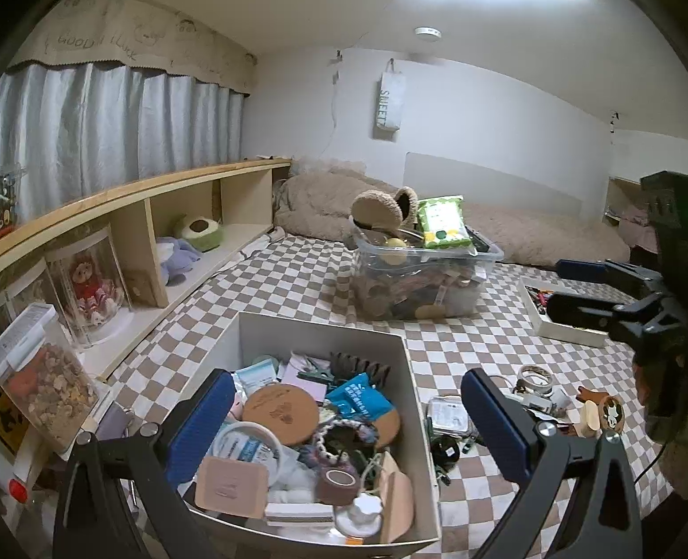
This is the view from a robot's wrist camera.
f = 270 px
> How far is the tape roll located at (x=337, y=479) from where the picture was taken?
214 mm
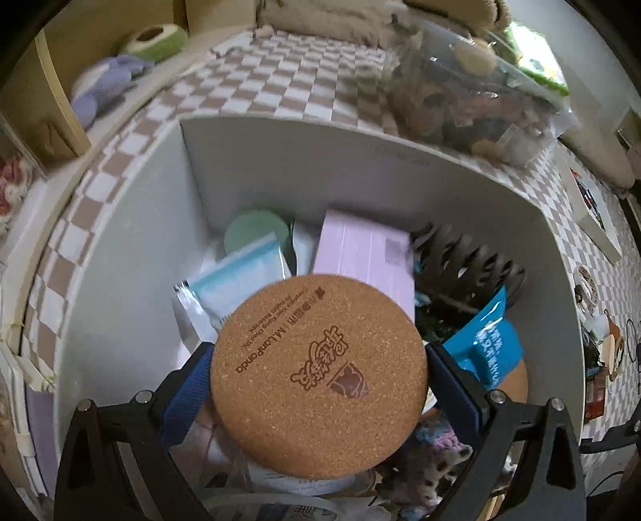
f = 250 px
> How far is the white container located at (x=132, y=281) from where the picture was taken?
89 mm
